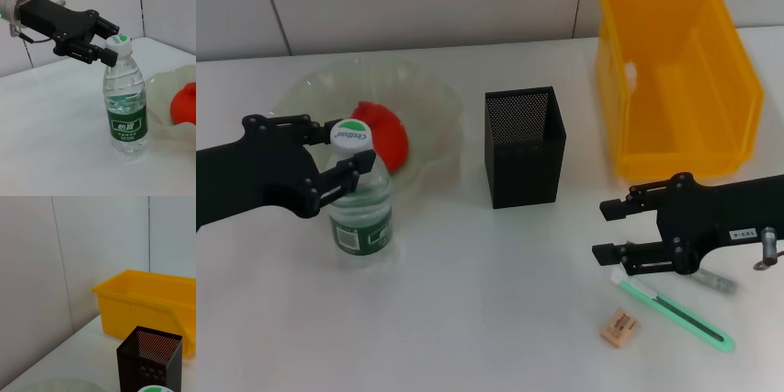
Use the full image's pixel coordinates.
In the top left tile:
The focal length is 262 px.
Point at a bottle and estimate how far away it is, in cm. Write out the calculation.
Pixel: (127, 113)
Edges: (118, 35), (131, 152)
Span in pixels = √((131 − 118)² + (152 − 35)²) = 118 px
Actual span ≈ 18.0 cm
Depth = focal length × actual span / span in pixels = 262 × 18.0 / 118 = 40.0 cm
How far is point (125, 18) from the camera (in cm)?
88.8
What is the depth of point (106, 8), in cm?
84.8
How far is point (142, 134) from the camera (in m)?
0.407
